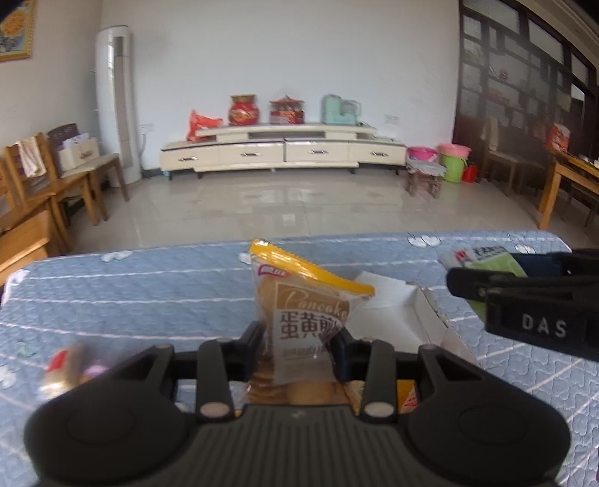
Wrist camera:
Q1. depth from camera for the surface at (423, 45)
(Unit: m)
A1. 1.967 meters

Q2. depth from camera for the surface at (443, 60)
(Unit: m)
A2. 2.048 meters

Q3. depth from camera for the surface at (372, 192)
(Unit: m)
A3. 2.180 meters

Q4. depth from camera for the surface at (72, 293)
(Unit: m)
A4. 0.367 meters

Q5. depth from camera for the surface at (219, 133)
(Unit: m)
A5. 2.252 meters

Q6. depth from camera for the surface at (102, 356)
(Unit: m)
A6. 0.276 meters

